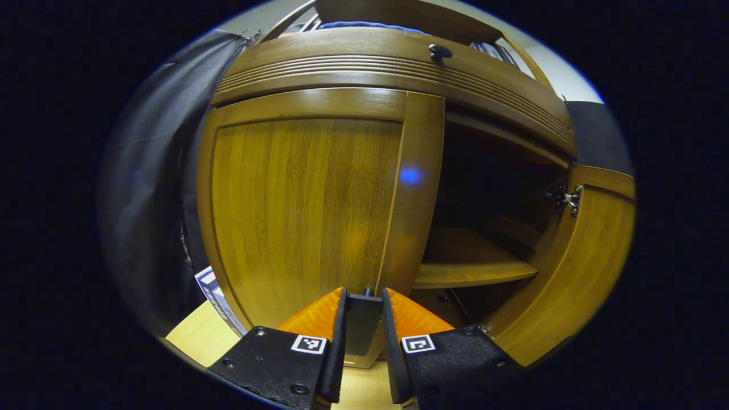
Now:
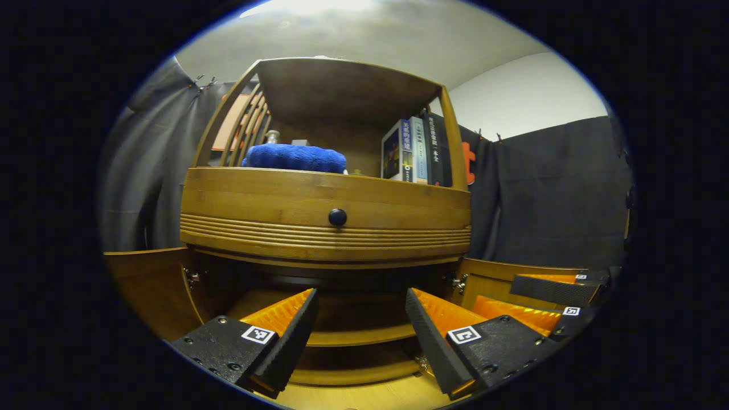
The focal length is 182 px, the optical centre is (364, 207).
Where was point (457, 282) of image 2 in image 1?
[568, 198]
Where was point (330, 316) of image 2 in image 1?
hidden
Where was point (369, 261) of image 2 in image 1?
[484, 118]
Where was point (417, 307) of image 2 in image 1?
on the gripper
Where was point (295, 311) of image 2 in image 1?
on the gripper
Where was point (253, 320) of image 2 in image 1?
on the gripper
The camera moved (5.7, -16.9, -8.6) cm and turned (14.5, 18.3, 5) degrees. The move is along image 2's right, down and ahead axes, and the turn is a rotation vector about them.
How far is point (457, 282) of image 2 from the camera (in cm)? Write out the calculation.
In image 1: (568, 198)
Lens distortion: too large to triangulate
Depth ≈ 31.7 cm
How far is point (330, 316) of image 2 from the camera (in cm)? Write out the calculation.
In image 1: hidden, so can't triangulate
Depth ≈ 39.0 cm
